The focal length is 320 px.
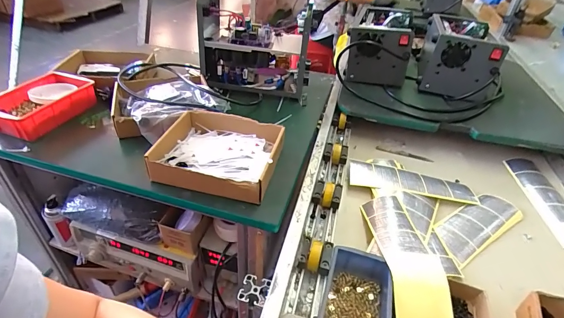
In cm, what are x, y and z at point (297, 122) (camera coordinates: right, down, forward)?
(3.8, -9.2, 80.0)

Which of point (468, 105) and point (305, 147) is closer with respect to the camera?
point (305, 147)

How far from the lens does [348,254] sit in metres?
0.532

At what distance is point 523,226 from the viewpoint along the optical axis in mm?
662

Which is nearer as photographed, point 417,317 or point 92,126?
point 417,317

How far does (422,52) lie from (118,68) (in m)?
0.984

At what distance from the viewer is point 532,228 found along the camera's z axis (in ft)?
2.173

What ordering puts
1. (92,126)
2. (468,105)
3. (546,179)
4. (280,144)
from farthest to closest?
(468,105), (546,179), (92,126), (280,144)

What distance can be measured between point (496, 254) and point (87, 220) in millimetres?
889

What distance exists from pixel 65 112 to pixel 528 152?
1.151 meters

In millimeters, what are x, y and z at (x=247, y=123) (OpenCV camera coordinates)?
(-74, -76, 677)

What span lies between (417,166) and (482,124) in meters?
0.213

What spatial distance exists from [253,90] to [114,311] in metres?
0.650

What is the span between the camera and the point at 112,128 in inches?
28.07

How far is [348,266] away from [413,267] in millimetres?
100

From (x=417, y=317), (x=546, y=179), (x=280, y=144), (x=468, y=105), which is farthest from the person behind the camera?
(x=468, y=105)

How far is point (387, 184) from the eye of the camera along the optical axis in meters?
0.714

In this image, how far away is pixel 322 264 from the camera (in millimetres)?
503

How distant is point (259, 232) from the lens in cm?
58.4

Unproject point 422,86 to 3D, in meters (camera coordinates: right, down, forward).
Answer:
(0.411, -0.213, 0.948)

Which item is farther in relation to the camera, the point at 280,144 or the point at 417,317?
the point at 280,144

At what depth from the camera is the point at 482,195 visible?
2.391 feet

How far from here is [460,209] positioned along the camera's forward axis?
0.689 m
